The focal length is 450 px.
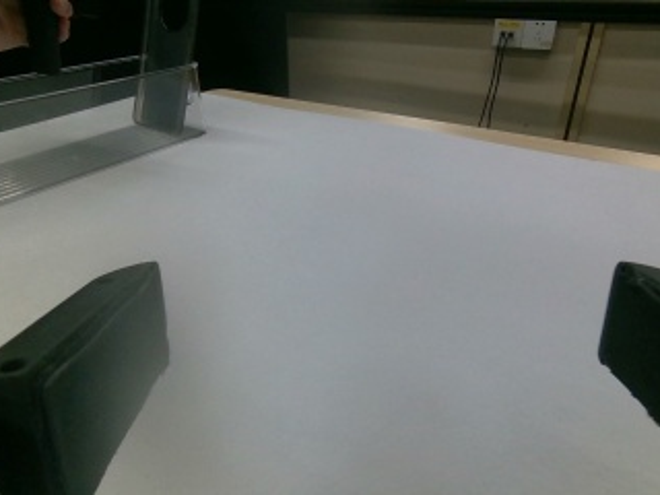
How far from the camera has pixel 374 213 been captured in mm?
321

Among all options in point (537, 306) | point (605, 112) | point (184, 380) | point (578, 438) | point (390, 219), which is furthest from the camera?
point (605, 112)

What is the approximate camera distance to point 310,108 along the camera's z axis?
0.62 metres

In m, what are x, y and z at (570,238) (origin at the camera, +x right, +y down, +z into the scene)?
(0.152, -0.006, 0.279)

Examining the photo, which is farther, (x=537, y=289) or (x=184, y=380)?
(x=537, y=289)

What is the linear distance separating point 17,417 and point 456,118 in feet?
5.34

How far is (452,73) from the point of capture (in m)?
1.48

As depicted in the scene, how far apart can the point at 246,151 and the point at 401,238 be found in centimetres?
21.5

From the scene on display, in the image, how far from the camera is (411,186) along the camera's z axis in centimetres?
35.6

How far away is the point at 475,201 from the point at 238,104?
385mm

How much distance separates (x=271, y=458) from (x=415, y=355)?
7.7 centimetres

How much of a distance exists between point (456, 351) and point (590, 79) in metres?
1.41

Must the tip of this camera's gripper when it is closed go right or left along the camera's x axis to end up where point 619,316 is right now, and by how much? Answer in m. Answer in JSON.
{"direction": "right", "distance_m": 0.046}

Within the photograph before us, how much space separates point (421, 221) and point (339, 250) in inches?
2.62

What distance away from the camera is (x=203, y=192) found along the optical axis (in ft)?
1.19

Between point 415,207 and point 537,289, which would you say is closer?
point 537,289

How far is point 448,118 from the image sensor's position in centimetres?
155.4

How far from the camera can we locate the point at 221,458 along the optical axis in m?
0.17

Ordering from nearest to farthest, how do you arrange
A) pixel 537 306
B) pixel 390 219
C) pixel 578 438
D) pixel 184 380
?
pixel 578 438 < pixel 184 380 < pixel 537 306 < pixel 390 219

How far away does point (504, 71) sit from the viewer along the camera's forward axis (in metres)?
1.39

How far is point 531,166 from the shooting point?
380 millimetres

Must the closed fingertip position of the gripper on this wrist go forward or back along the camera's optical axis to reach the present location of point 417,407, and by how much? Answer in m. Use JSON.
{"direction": "forward", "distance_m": 0.067}

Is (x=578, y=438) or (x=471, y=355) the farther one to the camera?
(x=471, y=355)

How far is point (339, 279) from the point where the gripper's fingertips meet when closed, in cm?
14.4

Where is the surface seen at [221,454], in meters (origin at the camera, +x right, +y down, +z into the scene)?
(-0.040, 0.077, 0.166)

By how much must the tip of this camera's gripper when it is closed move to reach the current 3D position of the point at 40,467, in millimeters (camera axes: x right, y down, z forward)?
(-49, 21, -55)

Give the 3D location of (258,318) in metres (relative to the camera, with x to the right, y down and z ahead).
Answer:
(-0.036, 0.036, 0.230)
